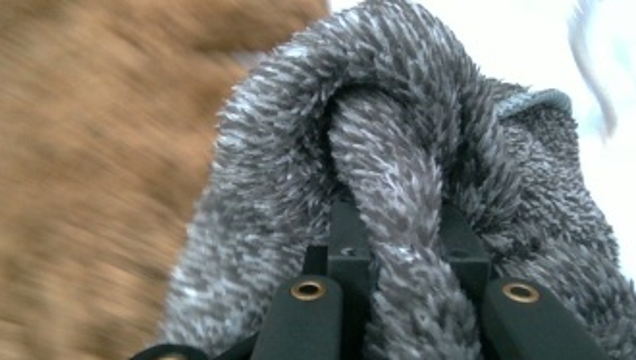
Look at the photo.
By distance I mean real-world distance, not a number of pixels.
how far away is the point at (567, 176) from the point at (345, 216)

about 0.070 m

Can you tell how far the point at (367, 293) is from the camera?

about 0.074 m

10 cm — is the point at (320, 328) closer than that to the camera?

yes

